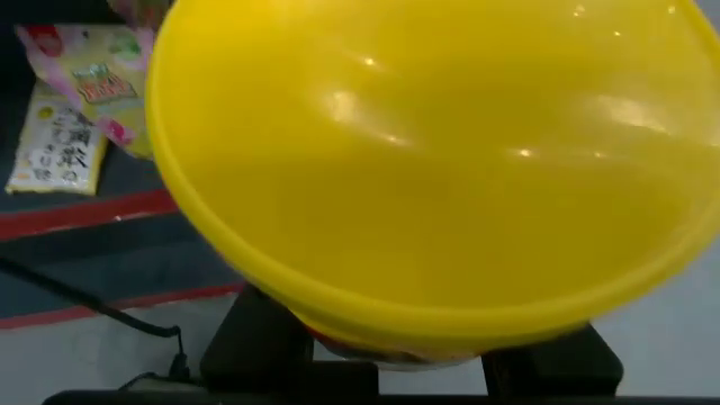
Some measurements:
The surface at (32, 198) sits 56.1 centimetres from the camera.
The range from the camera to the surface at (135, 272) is 92.3 centimetres.
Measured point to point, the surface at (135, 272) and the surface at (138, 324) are 12.7 centimetres apart.
